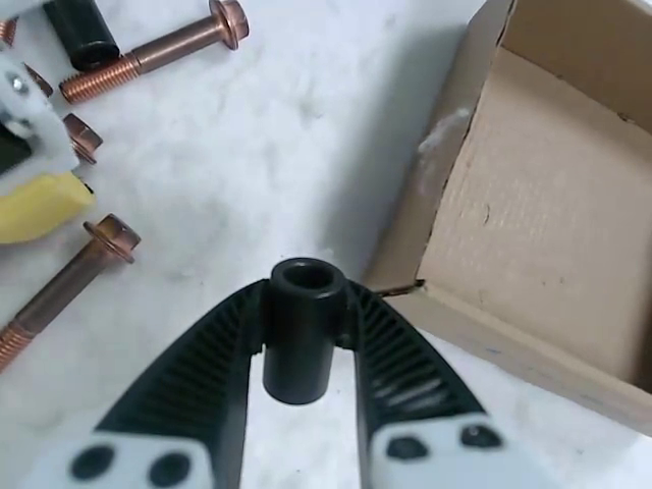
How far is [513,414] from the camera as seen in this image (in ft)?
0.597

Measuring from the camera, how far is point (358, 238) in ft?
0.609

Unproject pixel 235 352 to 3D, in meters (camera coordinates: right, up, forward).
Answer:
(-0.022, -0.023, 0.100)

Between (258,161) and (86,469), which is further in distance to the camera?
(258,161)

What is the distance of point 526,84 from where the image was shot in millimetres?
219

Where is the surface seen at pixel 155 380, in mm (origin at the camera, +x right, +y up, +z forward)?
(-35, -27, 90)

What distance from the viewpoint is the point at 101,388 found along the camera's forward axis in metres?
0.154

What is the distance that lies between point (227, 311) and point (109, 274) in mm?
74

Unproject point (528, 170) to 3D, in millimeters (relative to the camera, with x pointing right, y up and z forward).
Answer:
(87, 34, 209)

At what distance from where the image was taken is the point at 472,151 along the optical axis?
0.205 metres

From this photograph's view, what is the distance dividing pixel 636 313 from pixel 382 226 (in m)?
0.120

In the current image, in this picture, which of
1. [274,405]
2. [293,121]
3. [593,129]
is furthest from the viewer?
[593,129]

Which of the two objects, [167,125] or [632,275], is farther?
[632,275]

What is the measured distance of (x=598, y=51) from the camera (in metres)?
0.202

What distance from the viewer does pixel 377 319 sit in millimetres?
115

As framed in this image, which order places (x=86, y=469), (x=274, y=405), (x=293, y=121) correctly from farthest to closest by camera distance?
1. (x=293, y=121)
2. (x=274, y=405)
3. (x=86, y=469)

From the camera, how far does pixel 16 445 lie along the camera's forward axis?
14.5 centimetres

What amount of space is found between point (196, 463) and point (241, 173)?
126 millimetres

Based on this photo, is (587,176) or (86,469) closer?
(86,469)

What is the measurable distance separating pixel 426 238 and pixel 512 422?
93 millimetres

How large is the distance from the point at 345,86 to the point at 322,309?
120 millimetres

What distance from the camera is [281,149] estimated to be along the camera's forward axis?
0.616 feet

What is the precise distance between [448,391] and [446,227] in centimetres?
11.1
